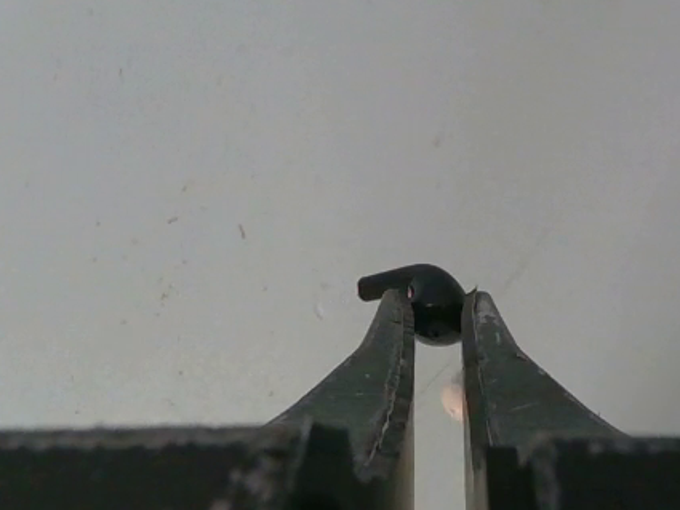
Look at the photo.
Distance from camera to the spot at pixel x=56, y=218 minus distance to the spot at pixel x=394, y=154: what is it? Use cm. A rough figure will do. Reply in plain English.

6 centimetres behind.

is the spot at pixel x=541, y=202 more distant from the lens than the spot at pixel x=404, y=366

yes

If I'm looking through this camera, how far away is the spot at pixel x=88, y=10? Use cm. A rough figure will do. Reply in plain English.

Around 36 centimetres.

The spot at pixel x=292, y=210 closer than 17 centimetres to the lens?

no

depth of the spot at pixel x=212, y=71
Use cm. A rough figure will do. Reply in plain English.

35 centimetres.

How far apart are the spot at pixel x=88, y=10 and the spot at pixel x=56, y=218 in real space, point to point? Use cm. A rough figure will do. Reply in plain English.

I get 11 centimetres.

